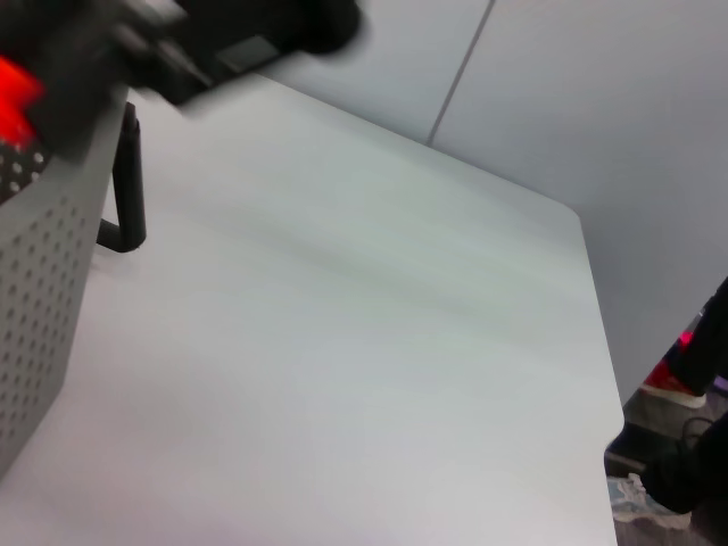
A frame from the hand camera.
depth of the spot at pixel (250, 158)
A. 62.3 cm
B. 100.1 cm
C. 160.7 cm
A. 62.3 cm
